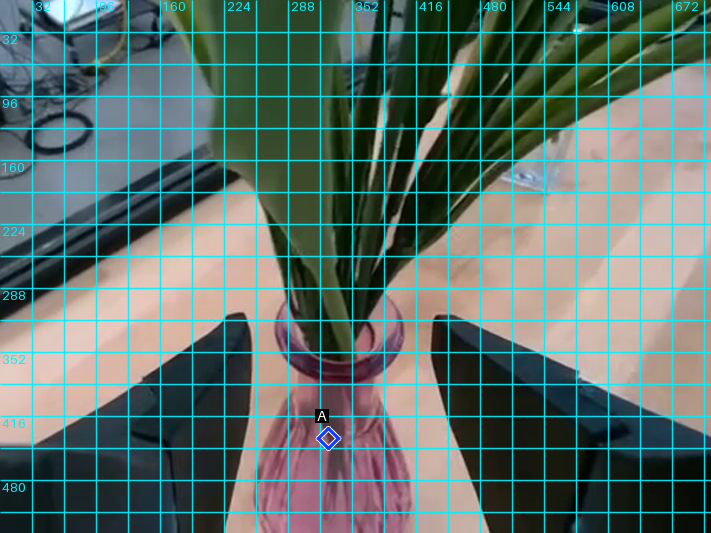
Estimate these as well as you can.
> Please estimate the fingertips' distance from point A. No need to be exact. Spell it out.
sixty-nine millimetres
